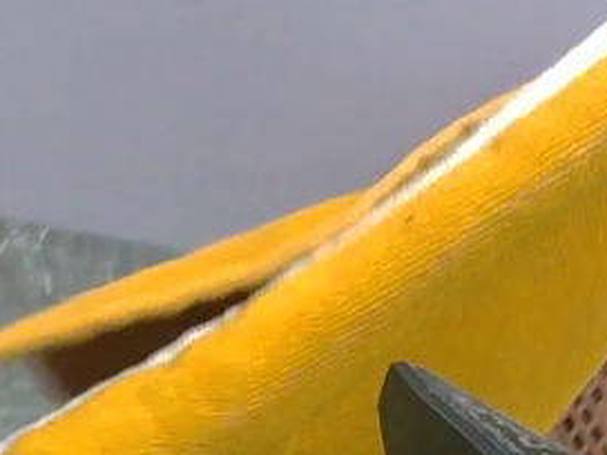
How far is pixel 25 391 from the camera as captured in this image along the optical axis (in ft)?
2.306

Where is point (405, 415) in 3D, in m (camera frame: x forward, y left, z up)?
(0.140, -0.014, -0.027)

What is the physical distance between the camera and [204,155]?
2.844 feet

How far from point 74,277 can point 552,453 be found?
750 mm

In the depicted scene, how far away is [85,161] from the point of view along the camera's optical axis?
0.836 m

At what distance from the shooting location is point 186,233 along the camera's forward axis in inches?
36.17

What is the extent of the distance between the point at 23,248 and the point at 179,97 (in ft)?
0.623

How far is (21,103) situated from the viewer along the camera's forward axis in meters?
0.782

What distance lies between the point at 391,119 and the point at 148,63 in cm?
23.4

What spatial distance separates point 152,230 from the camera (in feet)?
2.969

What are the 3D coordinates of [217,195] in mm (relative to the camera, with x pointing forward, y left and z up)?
(901, 82, 30)

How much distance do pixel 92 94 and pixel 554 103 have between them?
649 millimetres

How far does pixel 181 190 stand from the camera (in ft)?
2.900

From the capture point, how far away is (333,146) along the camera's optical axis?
0.900 m

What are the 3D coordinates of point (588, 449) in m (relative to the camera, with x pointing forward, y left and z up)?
(0.905, -0.252, -0.201)

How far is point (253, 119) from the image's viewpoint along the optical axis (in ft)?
2.808
